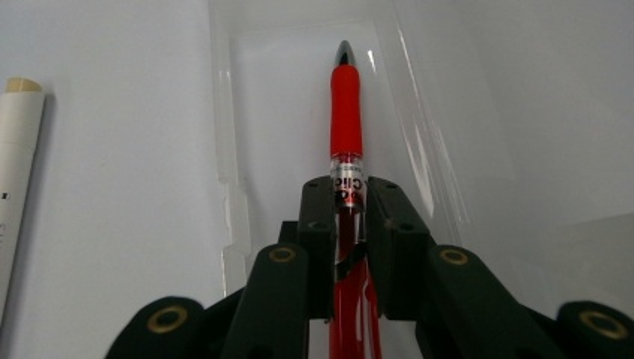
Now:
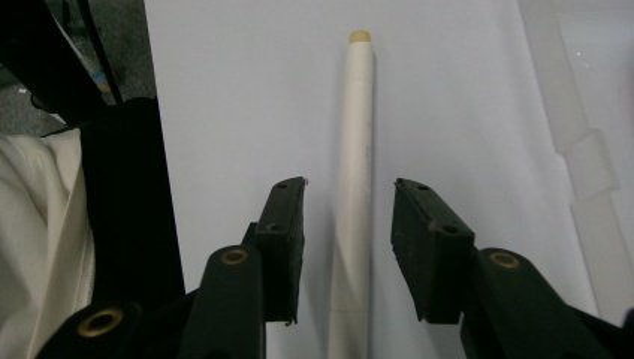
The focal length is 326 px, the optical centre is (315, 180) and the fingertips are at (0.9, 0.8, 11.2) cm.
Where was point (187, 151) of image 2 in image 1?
out of view
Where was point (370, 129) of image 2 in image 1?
[10, 201]
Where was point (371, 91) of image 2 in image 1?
[25, 152]
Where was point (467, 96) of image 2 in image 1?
[151, 140]
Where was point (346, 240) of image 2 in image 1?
out of view
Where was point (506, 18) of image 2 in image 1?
[205, 42]
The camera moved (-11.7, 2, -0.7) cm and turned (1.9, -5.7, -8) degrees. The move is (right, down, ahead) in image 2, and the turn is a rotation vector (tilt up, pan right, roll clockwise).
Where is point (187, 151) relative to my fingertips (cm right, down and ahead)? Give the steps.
In image 1: out of view, so can't triangulate
Estimated depth ≈ 14.5 cm
Right of the camera = (x - centre x) * depth / focal length = (187 - 315) * 14.5 / 326 = -5.7 cm
Down from the camera = (y - centre y) * depth / focal length = (151 - 180) * 14.5 / 326 = -1.3 cm
From the fingertips = (right, down, depth) - fingertips = (-5.7, -1.3, 14.5) - (0.9, 0.8, 11.2) = (-6.6, -2.1, 3.3) cm
Would the fingertips close on that exact spot? no
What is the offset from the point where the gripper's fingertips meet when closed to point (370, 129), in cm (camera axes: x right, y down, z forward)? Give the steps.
In image 1: (10, 201)
Lens distortion: small
With the camera's turn undone = (10, 201) rotated by (-1.9, 5.7, 8) degrees = (65, 173)
Disparity in x = 65 - 370 = -305 px
Pixels from centre = 65 - 315 = -250 px
Depth = (focal length * move right - pixels from centre * move ahead) / disparity = (326 * (-11.7) - (-250) * (-0.7)) / (-305) = (-3814.2 - 175) / (-305) = -3989.2 / (-305) = 13.1 cm
Right of the camera = (x - centre x) * depth / focal length = (370 - 315) * 13.1 / 326 = 2.2 cm
Down from the camera = (y - centre y) * depth / focal length = (129 - 180) * 13.1 / 326 = -2.0 cm
From the fingertips = (right, down, depth) - fingertips = (2.2, -2.0, 13.1) - (0.9, 0.8, 11.2) = (1.3, -2.8, 1.9) cm
Would the fingertips close on that exact spot? no
